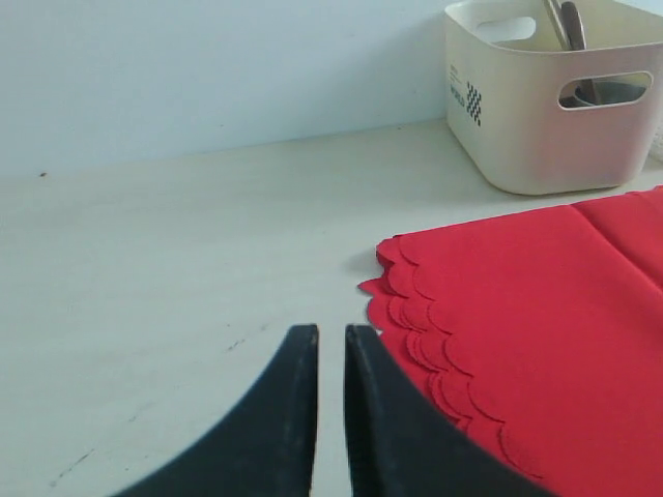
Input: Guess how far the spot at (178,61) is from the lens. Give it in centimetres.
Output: approximately 62.1 centimetres
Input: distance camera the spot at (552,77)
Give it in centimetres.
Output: approximately 44.8 centimetres
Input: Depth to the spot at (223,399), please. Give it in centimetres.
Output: approximately 33.9 centimetres
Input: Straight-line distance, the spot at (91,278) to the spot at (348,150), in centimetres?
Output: approximately 33.2 centimetres
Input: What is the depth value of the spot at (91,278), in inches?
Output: approximately 18.4 inches
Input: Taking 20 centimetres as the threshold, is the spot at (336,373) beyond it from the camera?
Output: yes
